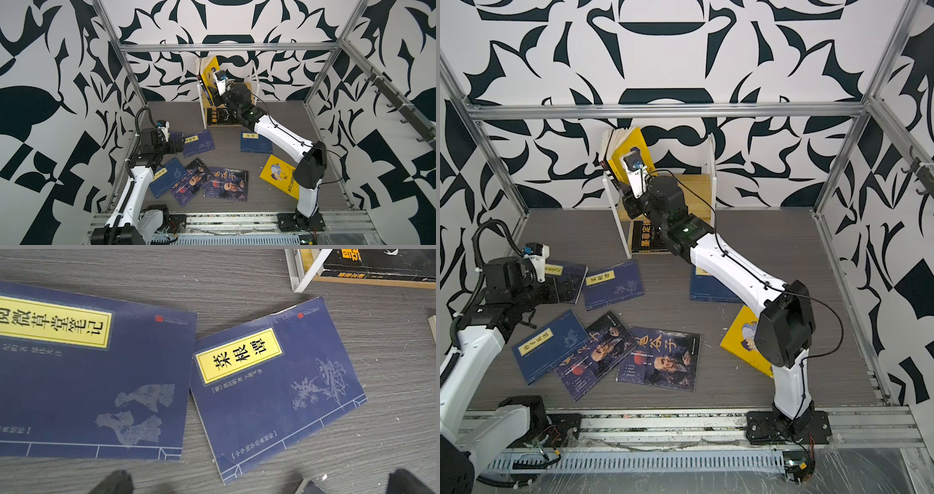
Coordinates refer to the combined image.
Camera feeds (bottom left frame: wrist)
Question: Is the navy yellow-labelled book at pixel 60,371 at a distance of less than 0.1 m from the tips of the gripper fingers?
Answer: no

